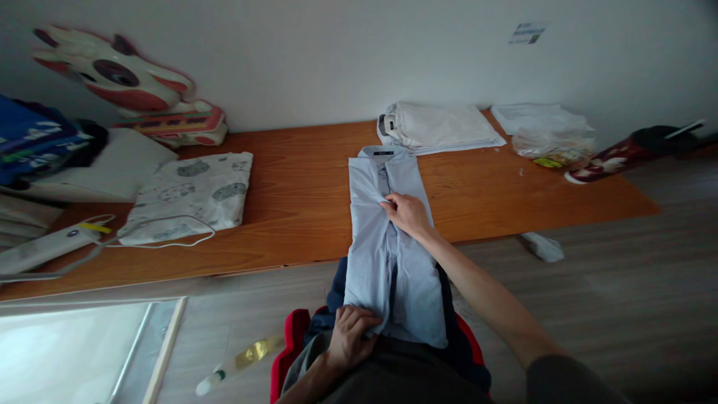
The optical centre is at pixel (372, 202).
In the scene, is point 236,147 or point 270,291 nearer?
point 236,147

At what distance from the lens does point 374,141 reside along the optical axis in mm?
575

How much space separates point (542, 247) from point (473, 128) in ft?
2.856

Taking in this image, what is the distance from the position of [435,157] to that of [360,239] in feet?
1.294

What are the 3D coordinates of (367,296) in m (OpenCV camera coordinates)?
(-0.012, 0.275, 0.384)

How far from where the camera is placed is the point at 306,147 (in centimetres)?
56.1

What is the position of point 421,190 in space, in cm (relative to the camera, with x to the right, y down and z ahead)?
(12.9, -4.5, 46.6)

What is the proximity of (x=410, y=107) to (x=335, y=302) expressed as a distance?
2.612ft

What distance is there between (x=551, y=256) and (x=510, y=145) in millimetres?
809

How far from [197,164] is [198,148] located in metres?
0.124

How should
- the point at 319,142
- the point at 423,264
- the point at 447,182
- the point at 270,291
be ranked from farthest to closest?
1. the point at 270,291
2. the point at 319,142
3. the point at 447,182
4. the point at 423,264

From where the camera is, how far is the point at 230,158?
1.715ft

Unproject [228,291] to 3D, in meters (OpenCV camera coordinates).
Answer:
(-0.696, 0.567, 0.839)

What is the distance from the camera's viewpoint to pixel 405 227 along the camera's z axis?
0.371 meters

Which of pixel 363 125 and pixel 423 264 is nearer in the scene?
pixel 423 264

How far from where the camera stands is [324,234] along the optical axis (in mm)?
416

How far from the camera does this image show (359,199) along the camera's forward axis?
433mm

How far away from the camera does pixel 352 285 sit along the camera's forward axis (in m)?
0.393

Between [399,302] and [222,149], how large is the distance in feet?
2.587

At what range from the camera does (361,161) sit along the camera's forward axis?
49.7 cm

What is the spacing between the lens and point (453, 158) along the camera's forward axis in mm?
535

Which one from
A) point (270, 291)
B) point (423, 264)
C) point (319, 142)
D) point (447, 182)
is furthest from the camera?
point (270, 291)
